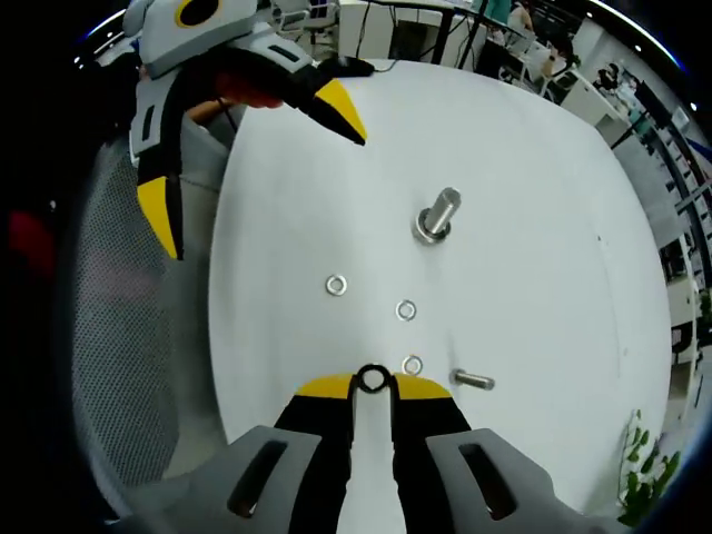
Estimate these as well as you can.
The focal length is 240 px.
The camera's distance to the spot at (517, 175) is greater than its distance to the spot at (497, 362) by 77 mm.
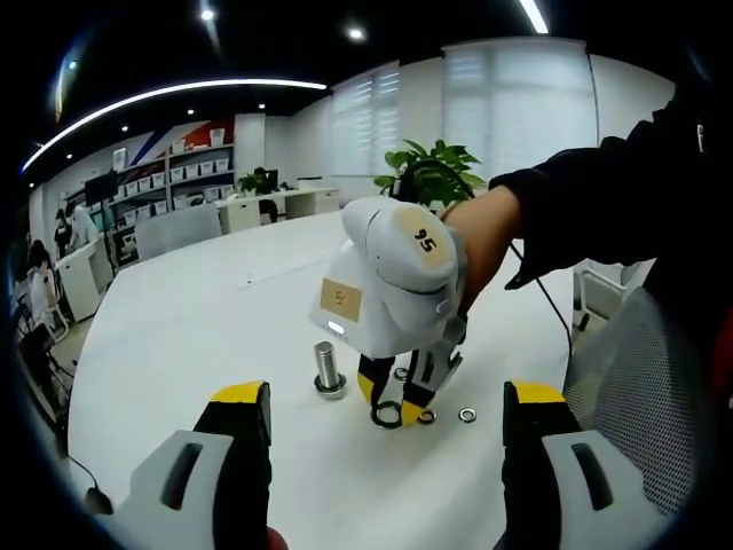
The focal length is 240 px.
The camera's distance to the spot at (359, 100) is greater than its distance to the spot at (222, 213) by 872 mm.
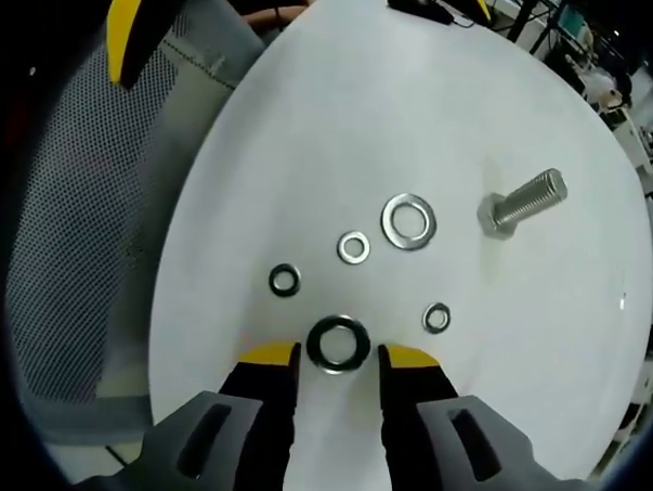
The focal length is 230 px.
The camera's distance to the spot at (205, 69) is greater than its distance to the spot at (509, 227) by 75 mm.
